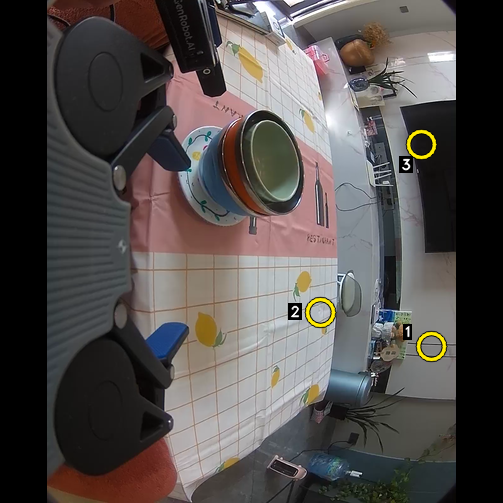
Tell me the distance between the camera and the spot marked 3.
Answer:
~1249 mm
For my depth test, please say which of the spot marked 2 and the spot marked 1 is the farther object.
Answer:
the spot marked 1
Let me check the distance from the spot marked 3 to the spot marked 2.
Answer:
~1608 mm
